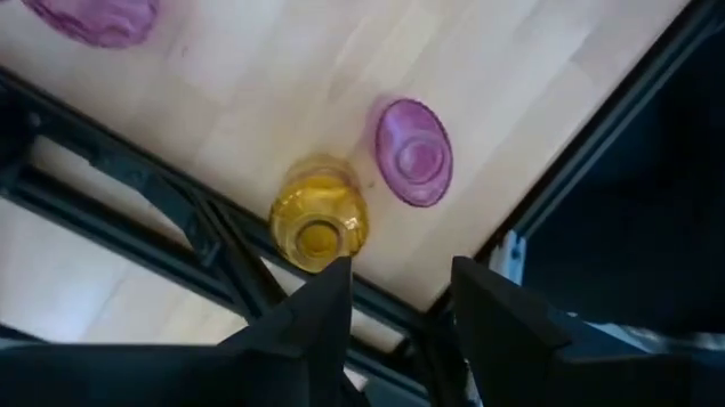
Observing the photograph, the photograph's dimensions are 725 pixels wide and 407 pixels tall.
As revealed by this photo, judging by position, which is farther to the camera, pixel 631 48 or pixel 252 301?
pixel 631 48

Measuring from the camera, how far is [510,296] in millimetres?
77

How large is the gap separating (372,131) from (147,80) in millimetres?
163

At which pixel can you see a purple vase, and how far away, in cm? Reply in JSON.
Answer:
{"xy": [95, 15], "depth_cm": 20.8}

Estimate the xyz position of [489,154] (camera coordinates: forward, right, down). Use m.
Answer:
(0.302, 0.104, -0.040)

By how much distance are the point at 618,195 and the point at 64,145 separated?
1.424 ft

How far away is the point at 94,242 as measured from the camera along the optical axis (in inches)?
11.18

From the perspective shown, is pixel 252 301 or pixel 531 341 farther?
pixel 252 301

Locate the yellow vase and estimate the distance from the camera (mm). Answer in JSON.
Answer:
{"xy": [319, 212], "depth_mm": 208}

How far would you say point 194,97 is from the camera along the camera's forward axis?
0.871 feet

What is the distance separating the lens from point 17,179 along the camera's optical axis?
10.28 inches

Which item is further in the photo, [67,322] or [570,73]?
[67,322]

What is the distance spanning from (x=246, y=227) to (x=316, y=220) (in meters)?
0.103

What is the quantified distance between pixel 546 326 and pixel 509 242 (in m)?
0.266

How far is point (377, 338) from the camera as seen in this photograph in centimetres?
35.7

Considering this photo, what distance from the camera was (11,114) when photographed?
8.89 inches

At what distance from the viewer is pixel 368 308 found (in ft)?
1.084

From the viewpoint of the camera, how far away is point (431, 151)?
21.5cm

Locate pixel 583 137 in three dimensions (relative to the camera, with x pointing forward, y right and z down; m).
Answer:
(0.300, 0.182, -0.054)
